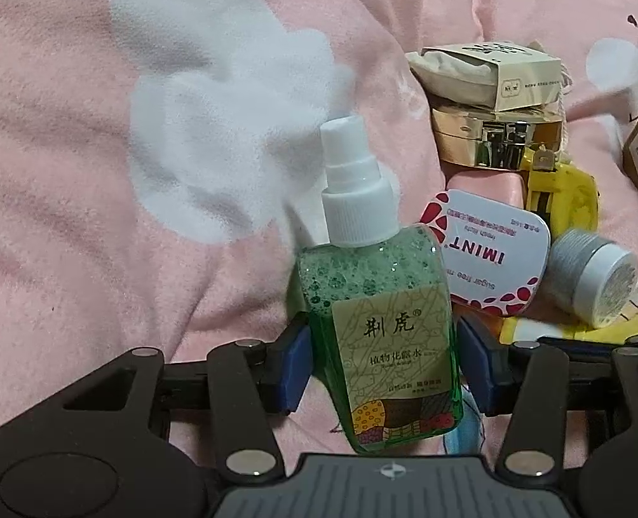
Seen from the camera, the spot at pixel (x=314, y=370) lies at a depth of 14.4 cm.
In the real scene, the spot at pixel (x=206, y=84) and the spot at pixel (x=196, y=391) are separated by 10.5 cm, point to point.
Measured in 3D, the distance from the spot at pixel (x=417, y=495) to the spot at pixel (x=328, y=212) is 9.4 cm.
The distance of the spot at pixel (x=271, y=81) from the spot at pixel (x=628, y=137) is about 28.1 cm.
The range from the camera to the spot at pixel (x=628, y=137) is 29.4 cm.
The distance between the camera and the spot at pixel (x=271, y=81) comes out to 17.0 cm.
